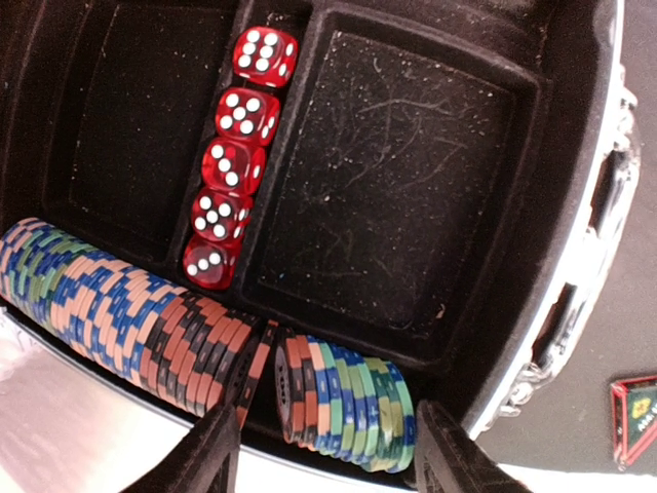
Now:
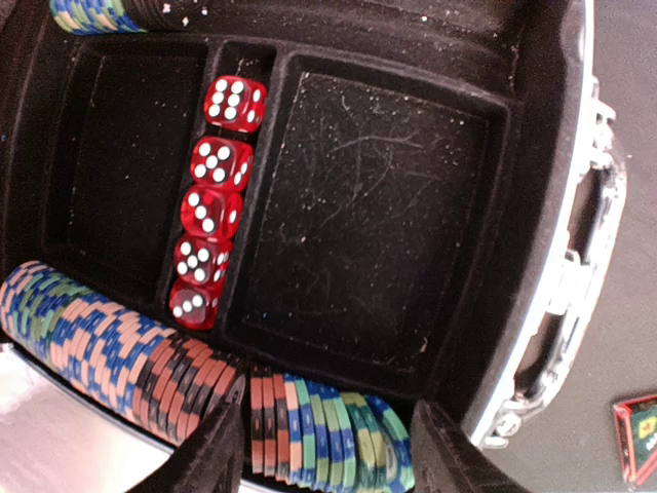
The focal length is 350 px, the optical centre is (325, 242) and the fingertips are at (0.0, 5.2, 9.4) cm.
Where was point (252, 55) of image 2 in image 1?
[282, 10]
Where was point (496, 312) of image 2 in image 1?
[520, 278]
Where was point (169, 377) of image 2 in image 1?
[182, 336]
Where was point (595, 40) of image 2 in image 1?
[624, 29]
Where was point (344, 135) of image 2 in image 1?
[374, 96]
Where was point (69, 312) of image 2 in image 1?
[72, 270]
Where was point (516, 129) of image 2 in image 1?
[545, 105]
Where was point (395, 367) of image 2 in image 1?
[411, 333]
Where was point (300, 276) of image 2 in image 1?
[321, 237]
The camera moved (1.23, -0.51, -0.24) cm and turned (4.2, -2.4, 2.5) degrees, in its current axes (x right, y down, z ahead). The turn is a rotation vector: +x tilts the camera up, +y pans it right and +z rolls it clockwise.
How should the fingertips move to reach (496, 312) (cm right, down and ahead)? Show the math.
In image 1: (520, 278)
Lens distortion: too large to triangulate
Estimated depth ≈ 8.7 cm
Right of the camera ≈ 4.7 cm
Down from the camera ≈ 1.9 cm
From the fingertips = (right, down, depth) - fingertips = (4.7, 1.9, 8.7) - (0.0, 5.2, 9.4) = (4.7, -3.3, -0.7) cm
Between the fingers? no
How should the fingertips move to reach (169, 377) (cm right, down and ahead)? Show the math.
In image 1: (182, 336)
Lens distortion: too large to triangulate
Estimated depth ≈ 9.8 cm
Right of the camera ≈ -4.9 cm
Down from the camera ≈ 4.3 cm
From the fingertips = (right, down, depth) - fingertips = (-4.9, 4.3, 9.8) - (0.0, 5.2, 9.4) = (-4.9, -0.9, 0.4) cm
Between the fingers? maybe
